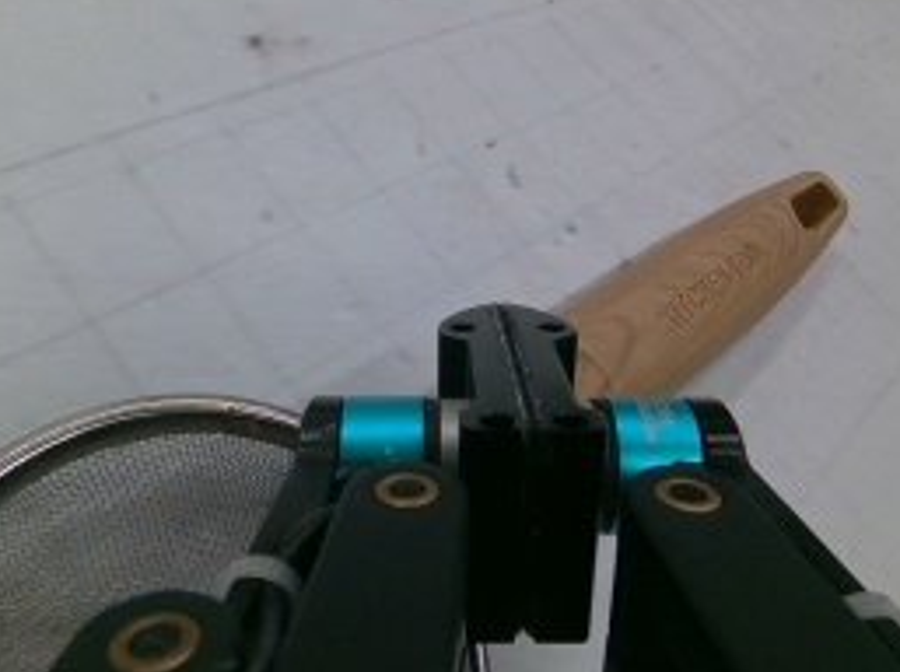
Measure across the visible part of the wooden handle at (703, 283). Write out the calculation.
True span ≈ 2.4 cm
Opposite edges: (675, 237), (737, 338)
Span in the image = sqrt((737 - 675)^2 + (338 - 237)^2) = 119 px
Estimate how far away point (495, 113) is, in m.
0.171
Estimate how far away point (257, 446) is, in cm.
10.4
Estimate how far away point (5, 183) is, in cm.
12.1
